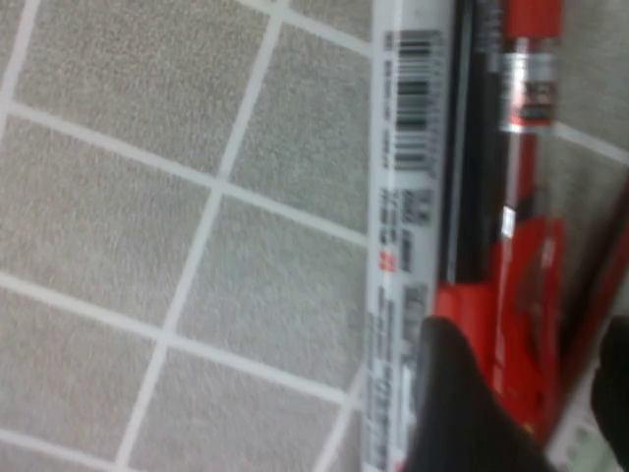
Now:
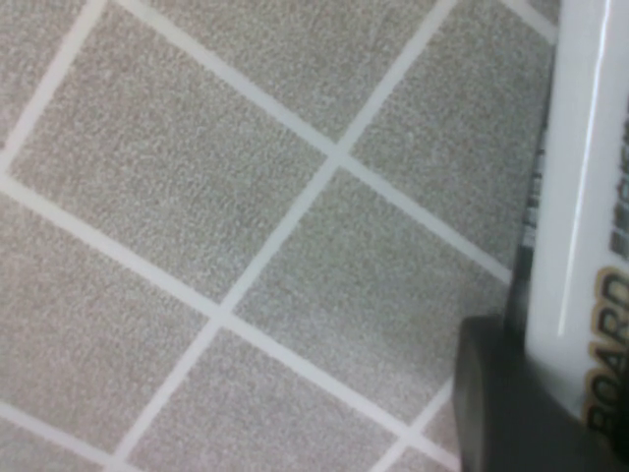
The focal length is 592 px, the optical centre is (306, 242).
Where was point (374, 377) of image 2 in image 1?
[115, 291]
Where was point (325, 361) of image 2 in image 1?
[68, 286]
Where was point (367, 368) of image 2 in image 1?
[105, 285]
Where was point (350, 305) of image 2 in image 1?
[68, 232]
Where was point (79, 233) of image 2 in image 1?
out of view
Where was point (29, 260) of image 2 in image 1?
out of view
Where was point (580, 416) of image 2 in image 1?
on the gripper
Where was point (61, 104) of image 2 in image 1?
out of view
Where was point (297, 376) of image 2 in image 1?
[49, 305]
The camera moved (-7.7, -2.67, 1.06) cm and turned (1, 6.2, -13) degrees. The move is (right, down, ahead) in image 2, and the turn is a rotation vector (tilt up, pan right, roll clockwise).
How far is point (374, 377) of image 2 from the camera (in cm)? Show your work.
Same point in image 1: (115, 291)
Lens distortion: small
With the camera's turn undone = (115, 291) rotated by (-1, -6.2, 13) degrees = (34, 250)
Parallax in x = 34 − 374 = -340 px
Pixels from centre = 34 − 306 = -272 px
Depth = (focal length × move right − pixels from centre × move ahead) ÷ parallax = (592 × (-7.7) − (-272) × 1.06) ÷ (-340) = (-4558.4 − (-288.32)) ÷ (-340) = -4270.08 ÷ (-340) = 12.6 cm
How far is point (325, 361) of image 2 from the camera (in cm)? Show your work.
Same point in image 1: (68, 286)
Lens distortion: small
With the camera's turn undone = (68, 286) rotated by (-1, -6.2, 13) degrees = (-15, 234)
Parallax in x = -15 − 325 = -340 px
Pixels from centre = -15 − 306 = -321 px
Depth = (focal length × move right − pixels from centre × move ahead) ÷ parallax = (592 × (-7.7) − (-321) × 1.06) ÷ (-340) = (-4558.4 − (-340.26)) ÷ (-340) = -4218.14 ÷ (-340) = 12.4 cm
